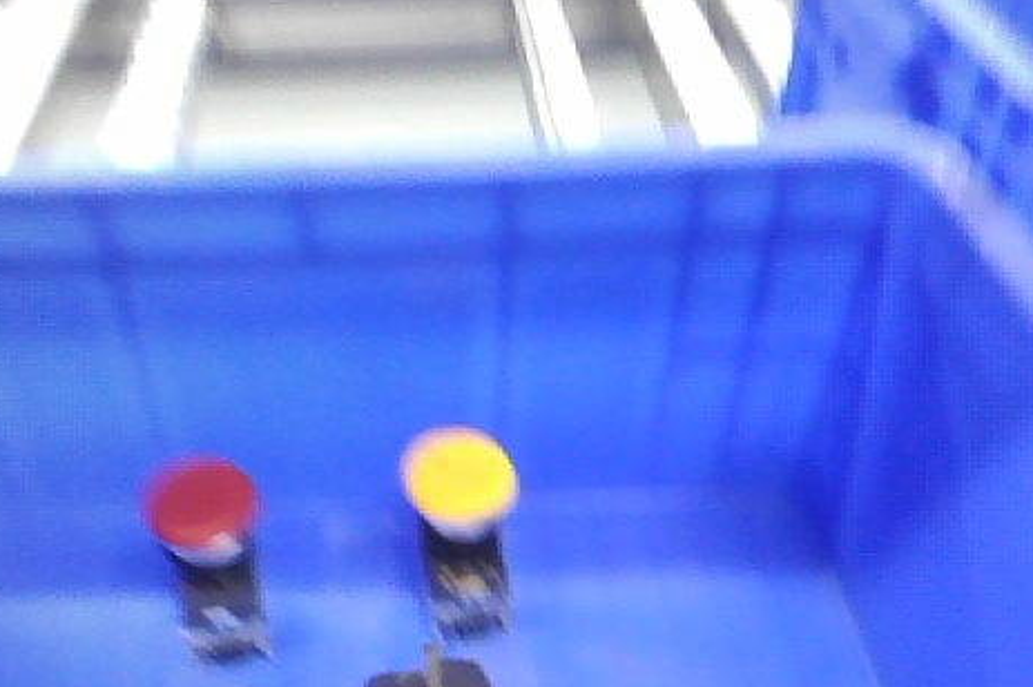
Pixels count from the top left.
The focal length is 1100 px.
### What's the grasp width for the yellow button located at 460,476, in centimeters?
About 3.9 centimeters.

### What's the as-the-crow-flies distance from the yellow button located at 460,476 to the red button located at 201,498, in centimeters?
About 8.9 centimeters.

### Confirm or deny: the red button located at 201,498 is wider than 2.4 centimeters.
Yes.

### The red button located at 201,498 is how far from the camera, in centimeters?
About 37.6 centimeters.

